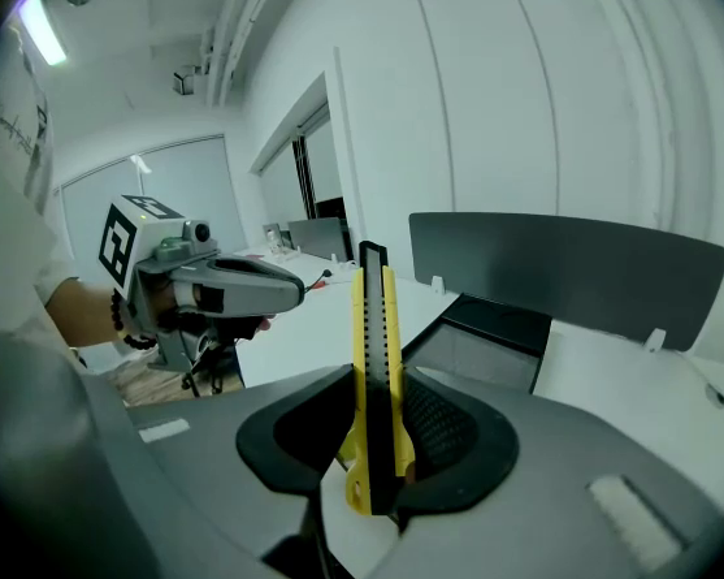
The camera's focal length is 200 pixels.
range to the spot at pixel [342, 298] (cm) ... 69.2
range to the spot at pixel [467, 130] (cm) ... 40.8
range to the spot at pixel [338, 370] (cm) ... 10.8
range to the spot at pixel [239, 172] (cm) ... 219.5
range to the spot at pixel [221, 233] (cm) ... 229.0
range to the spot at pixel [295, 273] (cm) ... 104.5
